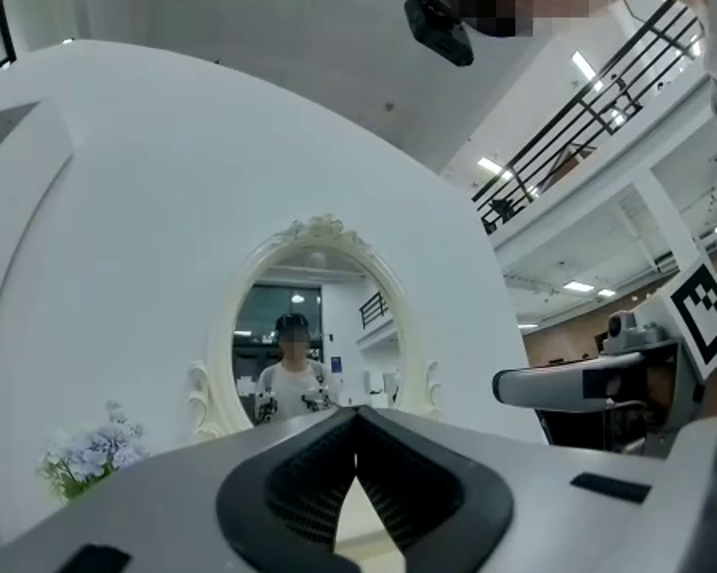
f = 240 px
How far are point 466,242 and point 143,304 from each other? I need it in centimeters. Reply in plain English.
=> I get 121.9 cm.
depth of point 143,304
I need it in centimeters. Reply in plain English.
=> About 45.4 cm from the camera.
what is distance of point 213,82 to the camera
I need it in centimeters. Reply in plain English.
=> Roughly 89.3 cm from the viewpoint.
